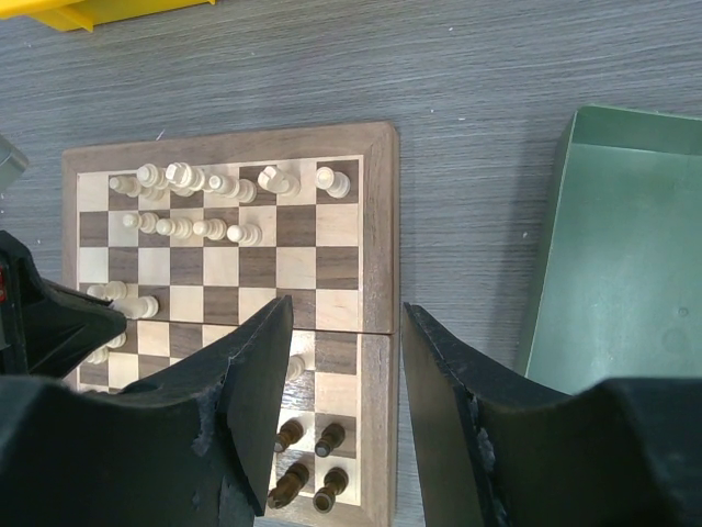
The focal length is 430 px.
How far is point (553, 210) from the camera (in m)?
0.24
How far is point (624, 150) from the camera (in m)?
0.27
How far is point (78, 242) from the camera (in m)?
0.36
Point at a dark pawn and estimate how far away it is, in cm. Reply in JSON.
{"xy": [332, 438], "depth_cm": 28.7}
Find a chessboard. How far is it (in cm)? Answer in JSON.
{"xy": [327, 251], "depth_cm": 29.8}
